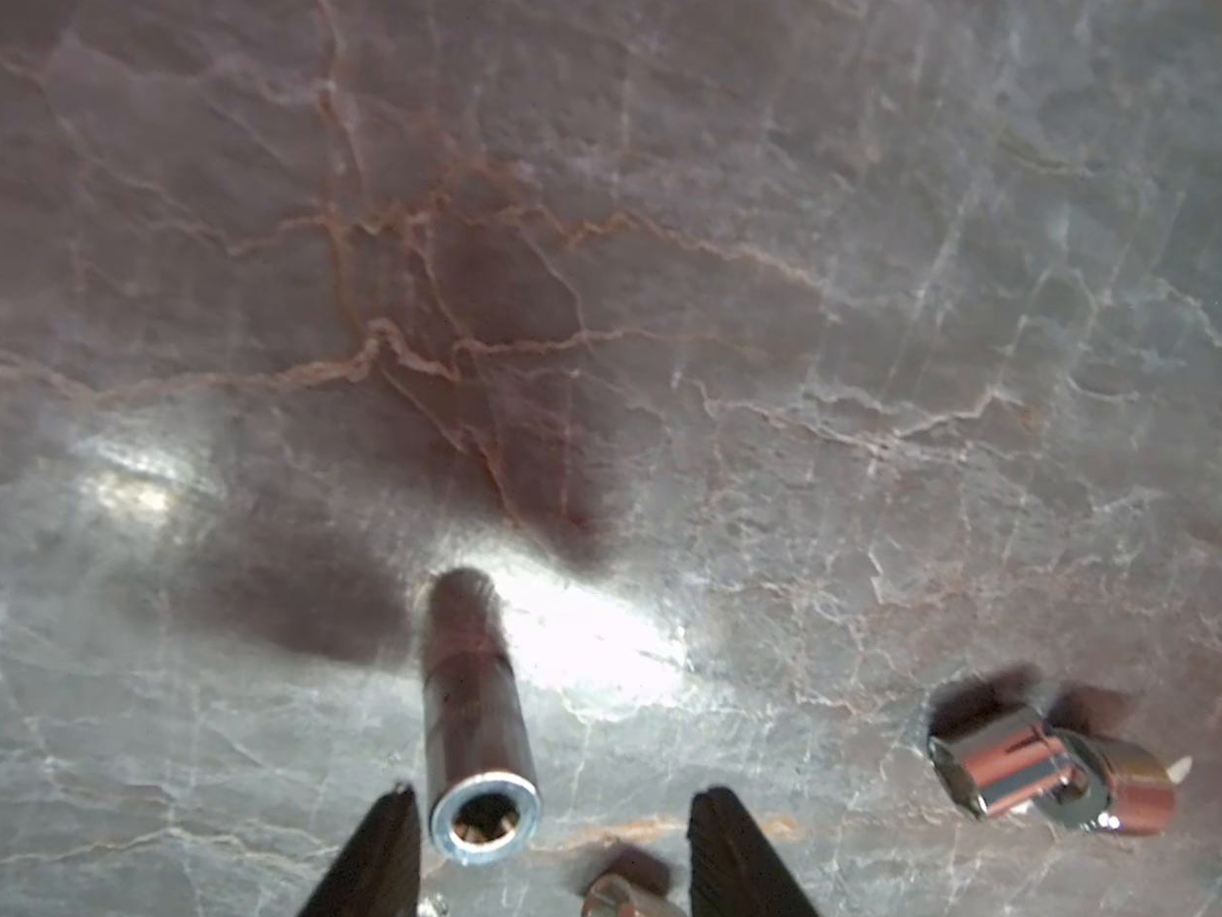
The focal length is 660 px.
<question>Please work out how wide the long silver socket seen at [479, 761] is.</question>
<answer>Around 16 millimeters, I'd say.</answer>
